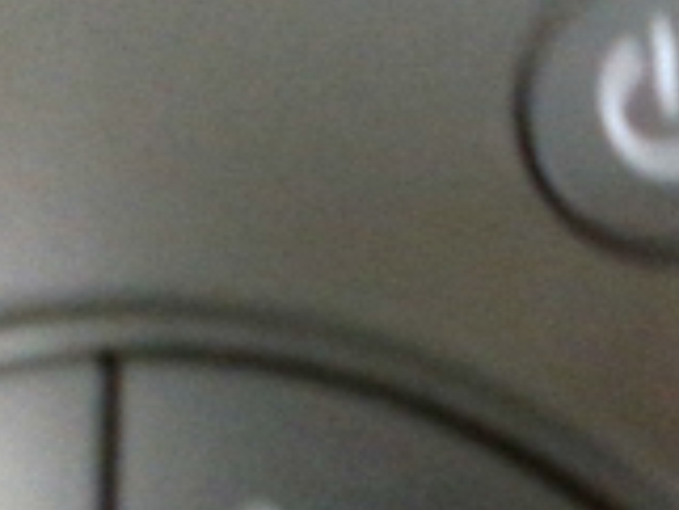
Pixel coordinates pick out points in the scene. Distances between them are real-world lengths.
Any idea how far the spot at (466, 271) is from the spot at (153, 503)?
0.6 inches.

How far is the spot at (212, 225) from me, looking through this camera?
2.2 inches.

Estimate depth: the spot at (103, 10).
2.3 inches.

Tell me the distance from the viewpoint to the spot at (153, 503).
2.1 inches.

